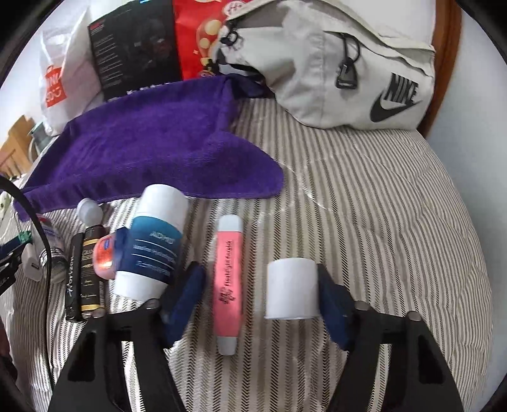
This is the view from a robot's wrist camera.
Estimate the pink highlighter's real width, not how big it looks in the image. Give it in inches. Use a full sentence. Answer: For the pink highlighter, the width is 0.7in.
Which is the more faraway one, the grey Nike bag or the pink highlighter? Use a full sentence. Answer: Between the grey Nike bag and the pink highlighter, the greater distance from the camera belongs to the grey Nike bag.
